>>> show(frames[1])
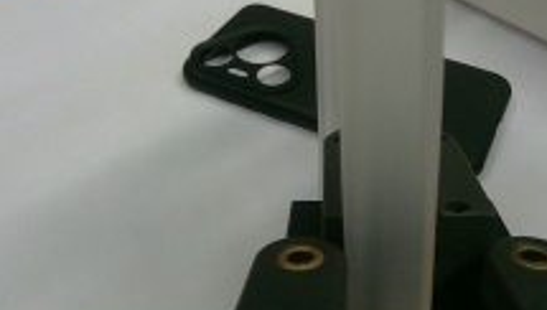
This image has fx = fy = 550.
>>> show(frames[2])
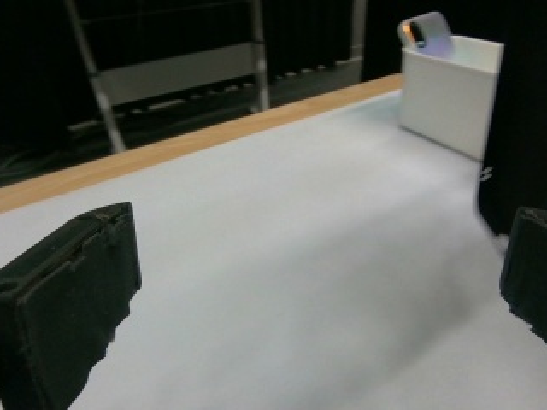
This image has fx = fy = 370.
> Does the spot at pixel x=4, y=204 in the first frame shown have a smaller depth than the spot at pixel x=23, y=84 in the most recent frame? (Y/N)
Y
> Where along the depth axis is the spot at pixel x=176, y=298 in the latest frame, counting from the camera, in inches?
10.6
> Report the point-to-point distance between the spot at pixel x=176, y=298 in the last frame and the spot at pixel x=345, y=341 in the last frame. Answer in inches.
4.8
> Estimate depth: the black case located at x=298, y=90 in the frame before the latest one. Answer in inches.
11.1
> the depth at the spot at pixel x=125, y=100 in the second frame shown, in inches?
64.1
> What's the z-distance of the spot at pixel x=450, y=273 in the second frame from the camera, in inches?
10.6
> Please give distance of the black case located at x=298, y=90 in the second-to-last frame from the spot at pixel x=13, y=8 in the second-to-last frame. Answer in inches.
7.9
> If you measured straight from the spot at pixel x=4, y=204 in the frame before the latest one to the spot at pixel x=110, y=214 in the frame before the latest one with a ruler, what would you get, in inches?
1.9
